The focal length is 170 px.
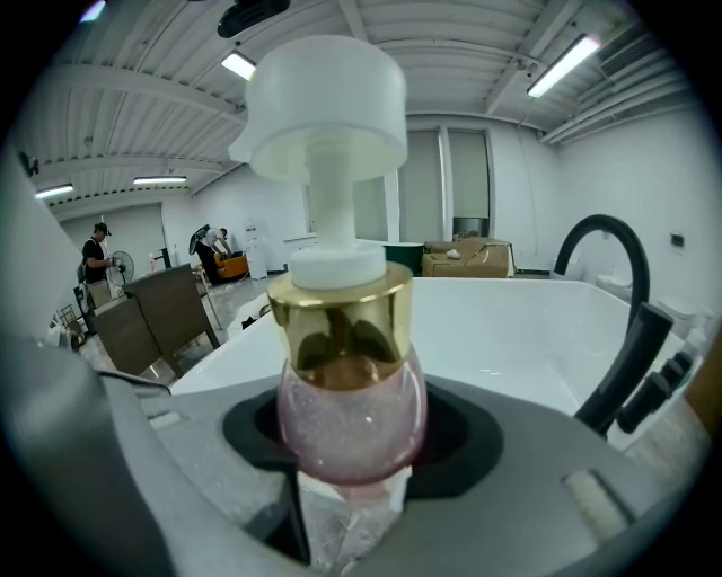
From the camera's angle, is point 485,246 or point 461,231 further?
point 461,231

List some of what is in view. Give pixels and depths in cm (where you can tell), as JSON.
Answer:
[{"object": "pink pump bottle", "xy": [350, 407]}, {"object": "bathtub", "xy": [509, 320], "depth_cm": 62.9}]

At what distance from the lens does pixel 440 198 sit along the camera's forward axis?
2619 mm

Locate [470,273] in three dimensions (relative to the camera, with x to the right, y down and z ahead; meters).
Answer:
(1.006, -0.134, 1.430)

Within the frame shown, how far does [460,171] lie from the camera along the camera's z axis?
2.38 metres

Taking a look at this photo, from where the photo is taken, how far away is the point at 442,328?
71.0 centimetres

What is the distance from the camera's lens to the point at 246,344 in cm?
38.1

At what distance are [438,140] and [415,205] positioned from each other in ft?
4.20

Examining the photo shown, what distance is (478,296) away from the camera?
0.66 m

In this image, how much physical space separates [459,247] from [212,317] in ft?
10.51

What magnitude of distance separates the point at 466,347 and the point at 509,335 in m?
0.22

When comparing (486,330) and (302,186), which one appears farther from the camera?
(302,186)

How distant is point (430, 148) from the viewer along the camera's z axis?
7.725 ft

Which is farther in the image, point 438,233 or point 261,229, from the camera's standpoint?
point 261,229

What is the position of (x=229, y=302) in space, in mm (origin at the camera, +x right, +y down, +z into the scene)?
(-2096, 235, 2293)

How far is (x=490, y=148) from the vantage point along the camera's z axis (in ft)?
6.59

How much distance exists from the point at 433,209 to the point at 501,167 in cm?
144.4

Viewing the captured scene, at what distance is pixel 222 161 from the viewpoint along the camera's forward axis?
8.918 feet
